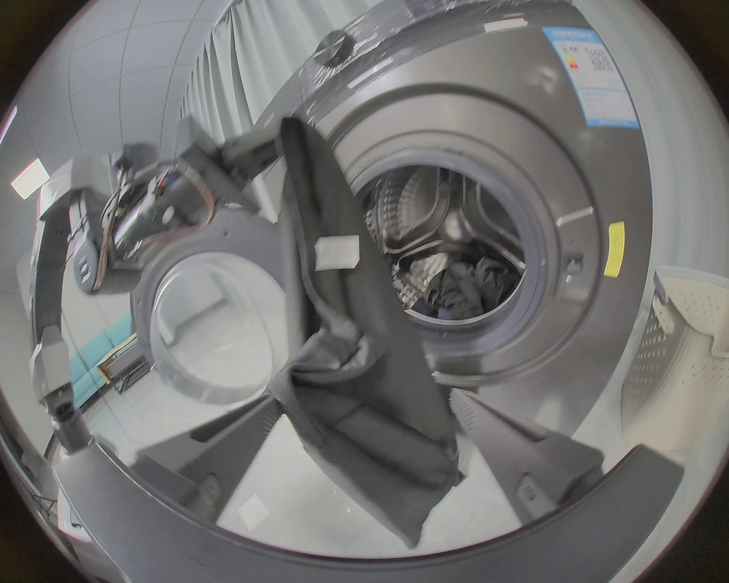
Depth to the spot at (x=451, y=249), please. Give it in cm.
50.3 centimeters
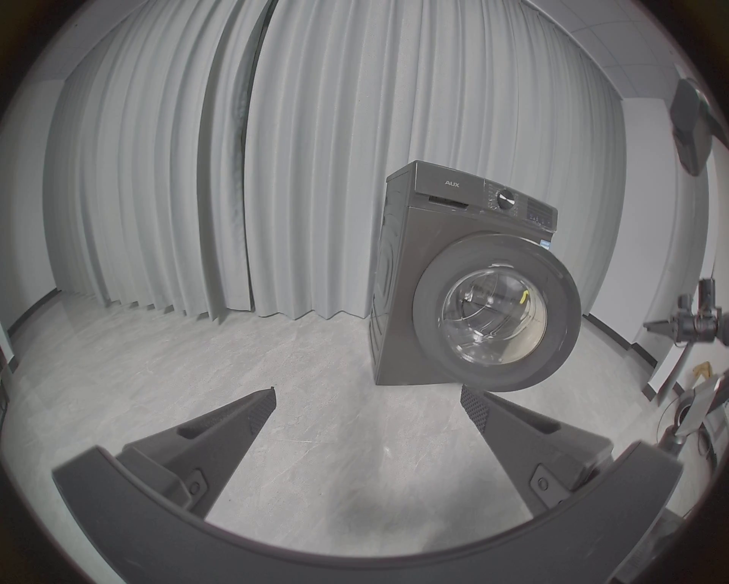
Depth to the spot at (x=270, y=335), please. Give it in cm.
102.6 centimeters
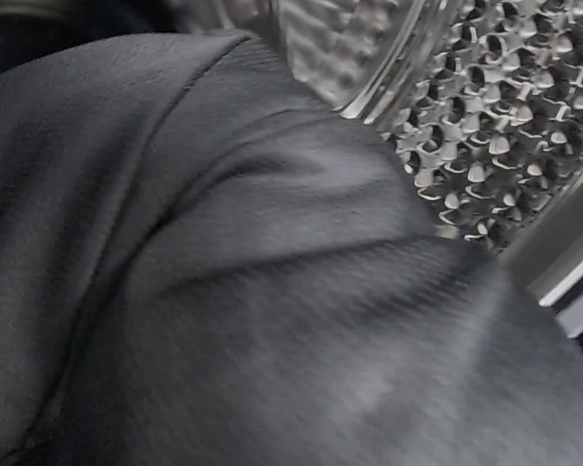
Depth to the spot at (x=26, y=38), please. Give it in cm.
16.4 centimeters
